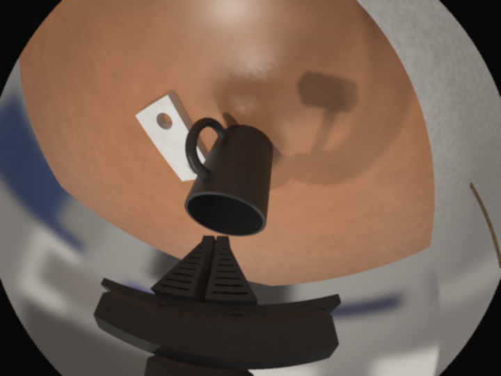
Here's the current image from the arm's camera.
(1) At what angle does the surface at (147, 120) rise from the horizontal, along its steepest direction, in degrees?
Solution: Around 0 deg
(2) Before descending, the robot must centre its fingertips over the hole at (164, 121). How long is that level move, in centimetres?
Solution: Around 11 cm
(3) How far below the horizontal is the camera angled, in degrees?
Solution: Around 40 deg
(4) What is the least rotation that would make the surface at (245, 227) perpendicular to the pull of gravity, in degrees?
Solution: Around 90 deg
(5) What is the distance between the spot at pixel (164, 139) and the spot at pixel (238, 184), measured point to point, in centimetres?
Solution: Around 14 cm
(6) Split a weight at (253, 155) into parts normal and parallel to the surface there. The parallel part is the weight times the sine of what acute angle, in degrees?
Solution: Around 90 deg
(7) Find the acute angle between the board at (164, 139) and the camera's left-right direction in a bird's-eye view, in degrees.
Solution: Around 72 deg
